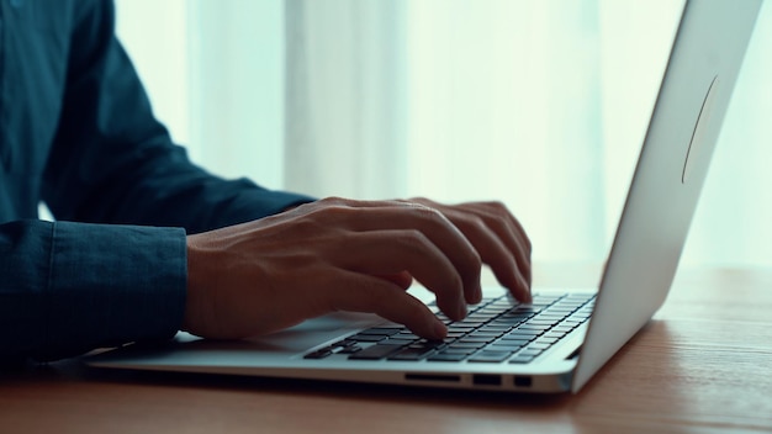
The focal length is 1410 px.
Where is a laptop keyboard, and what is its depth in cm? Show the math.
Pixel: (475, 333)
Endpoints: (307, 358), (591, 313)
Apparent size = √((591 - 307)² + (358 - 313)²) = 288 px
True size ≈ 14.1 cm
Depth = focal length × true size / apparent size = 1410 × 14.1 / 288 = 69.0 cm
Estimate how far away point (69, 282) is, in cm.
66.5
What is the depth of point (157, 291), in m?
0.674
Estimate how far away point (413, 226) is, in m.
0.704
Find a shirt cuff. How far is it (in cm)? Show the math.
Pixel: (112, 286)
Endpoints: (45, 319), (186, 252)
Apparent size = √((186 - 45)² + (319 - 252)²) = 156 px
True size ≈ 7.5 cm
Depth = focal length × true size / apparent size = 1410 × 7.5 / 156 = 67.8 cm
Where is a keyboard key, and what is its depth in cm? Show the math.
Pixel: (375, 352)
Endpoints: (349, 358), (403, 347)
Apparent size = √((403 - 349)² + (358 - 347)²) = 55 px
True size ≈ 2.5 cm
Depth = focal length × true size / apparent size = 1410 × 2.5 / 55 = 64.1 cm
